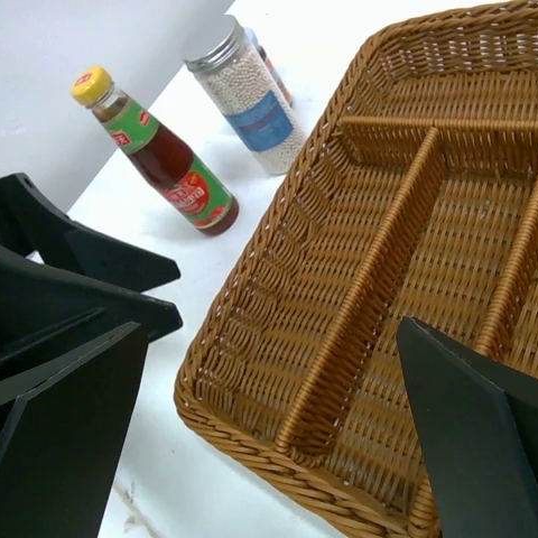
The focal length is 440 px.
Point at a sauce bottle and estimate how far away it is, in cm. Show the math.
Pixel: (155, 151)
Endpoints: (79, 75), (229, 225)
Size in pixels = √((229 − 79)² + (225 − 75)²) = 212 px
Actual size ≈ 19.0 cm
Distance from the camera = focal length × actual size / size in pixels = 440 × 19.0 / 212 = 39.4 cm
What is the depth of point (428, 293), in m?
0.319
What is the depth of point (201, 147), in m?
0.576
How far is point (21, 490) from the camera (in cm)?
8.0
